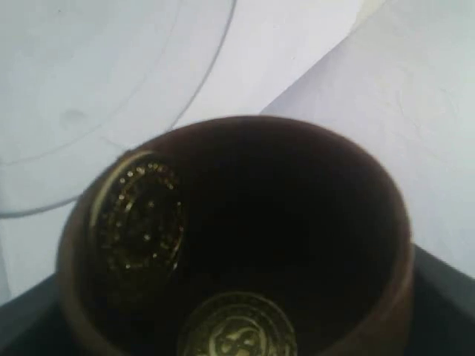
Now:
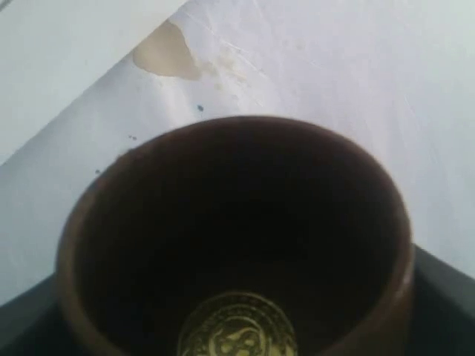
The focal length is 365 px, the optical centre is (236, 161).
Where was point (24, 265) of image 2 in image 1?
out of view
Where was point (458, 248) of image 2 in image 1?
out of view
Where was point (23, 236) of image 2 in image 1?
out of view
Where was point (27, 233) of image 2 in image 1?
out of view
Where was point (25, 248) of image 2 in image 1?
out of view
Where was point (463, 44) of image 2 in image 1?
out of view
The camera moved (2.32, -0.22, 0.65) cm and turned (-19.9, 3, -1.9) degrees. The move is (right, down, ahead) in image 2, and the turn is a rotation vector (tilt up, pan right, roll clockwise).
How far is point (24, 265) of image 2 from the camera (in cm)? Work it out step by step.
In image 1: out of view, so can't triangulate
Depth by eye ~ 51.1 cm
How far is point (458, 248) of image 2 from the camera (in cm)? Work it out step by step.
In image 1: out of view, so can't triangulate
Depth by eye ~ 54.9 cm
